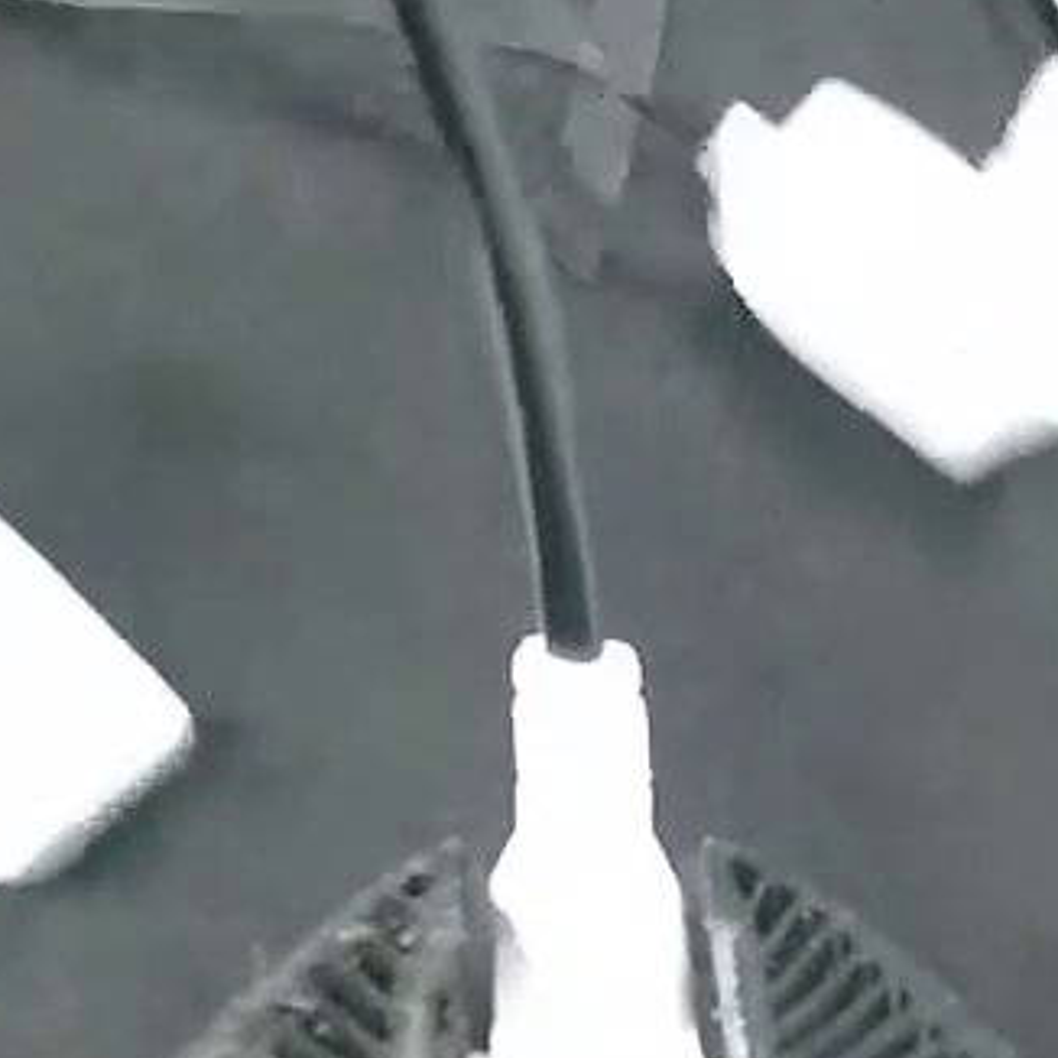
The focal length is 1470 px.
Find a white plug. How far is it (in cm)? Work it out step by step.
Location: (926, 277)
Opposite edges: (900, 113), (940, 468)
Size in the image = sqrt((940 - 900)^2 + (468 - 113)^2) = 357 px
True size ≈ 5.4 cm
Distance from the camera = focal length * true size / size in the image = 1470 * 5.4 / 357 = 22.2 cm
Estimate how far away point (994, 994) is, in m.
0.218
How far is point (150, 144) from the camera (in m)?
0.204
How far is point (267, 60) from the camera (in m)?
0.211
